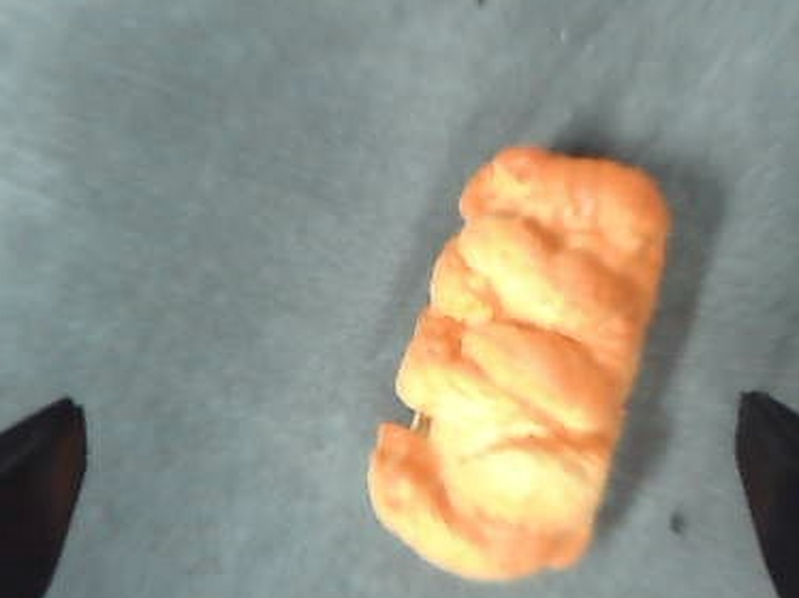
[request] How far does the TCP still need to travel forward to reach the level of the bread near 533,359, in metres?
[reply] 0.094 metres
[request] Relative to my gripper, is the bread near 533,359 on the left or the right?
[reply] Right
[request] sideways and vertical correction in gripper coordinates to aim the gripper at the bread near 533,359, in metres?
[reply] Right by 0.028 metres, then down by 0.047 metres
